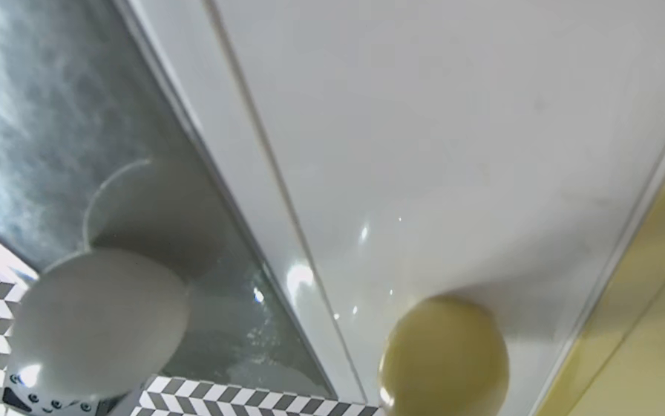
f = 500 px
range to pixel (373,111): 66 mm
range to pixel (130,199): 109 mm
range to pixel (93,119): 89 mm
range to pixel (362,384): 171 mm
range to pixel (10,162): 108 mm
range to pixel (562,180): 68 mm
